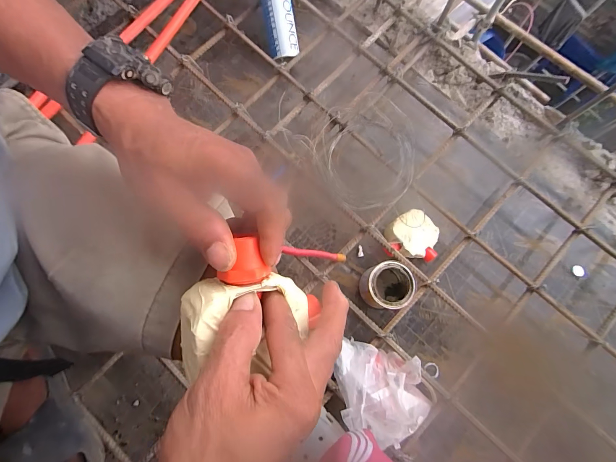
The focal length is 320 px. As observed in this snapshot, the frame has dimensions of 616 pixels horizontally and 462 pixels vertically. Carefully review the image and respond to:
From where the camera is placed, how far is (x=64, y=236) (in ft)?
0.899

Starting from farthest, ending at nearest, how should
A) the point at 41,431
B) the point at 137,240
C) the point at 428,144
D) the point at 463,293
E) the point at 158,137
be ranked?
the point at 428,144
the point at 463,293
the point at 41,431
the point at 137,240
the point at 158,137

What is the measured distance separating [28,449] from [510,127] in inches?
43.15

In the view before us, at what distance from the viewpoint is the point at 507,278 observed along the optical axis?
25.75 inches

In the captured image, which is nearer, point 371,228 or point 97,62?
point 97,62

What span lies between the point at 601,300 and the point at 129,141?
0.871 metres

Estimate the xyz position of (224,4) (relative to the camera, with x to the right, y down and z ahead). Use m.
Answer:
(-0.219, -0.593, 0.832)

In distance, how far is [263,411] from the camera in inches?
6.57

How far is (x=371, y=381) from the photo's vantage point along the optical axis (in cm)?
53.9

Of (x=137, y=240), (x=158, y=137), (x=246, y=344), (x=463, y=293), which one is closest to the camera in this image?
(x=246, y=344)

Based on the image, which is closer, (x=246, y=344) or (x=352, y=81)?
(x=246, y=344)

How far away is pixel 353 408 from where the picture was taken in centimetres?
51.1

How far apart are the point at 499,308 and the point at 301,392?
61.3 centimetres

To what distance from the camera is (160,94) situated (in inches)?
9.77

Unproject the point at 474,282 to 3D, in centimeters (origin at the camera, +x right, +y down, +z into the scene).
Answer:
(34.6, 10.6, 66.4)

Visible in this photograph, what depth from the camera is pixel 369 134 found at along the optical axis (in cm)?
75.1

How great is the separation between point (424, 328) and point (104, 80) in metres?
0.629

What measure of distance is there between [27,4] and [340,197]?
1.622 ft

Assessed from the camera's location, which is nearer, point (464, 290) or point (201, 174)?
point (201, 174)

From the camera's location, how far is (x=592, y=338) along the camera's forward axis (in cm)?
56.0

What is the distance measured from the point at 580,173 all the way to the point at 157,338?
0.892 metres

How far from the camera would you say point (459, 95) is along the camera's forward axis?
75.8cm

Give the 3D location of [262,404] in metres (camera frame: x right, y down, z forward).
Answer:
(-0.024, 0.092, 0.170)
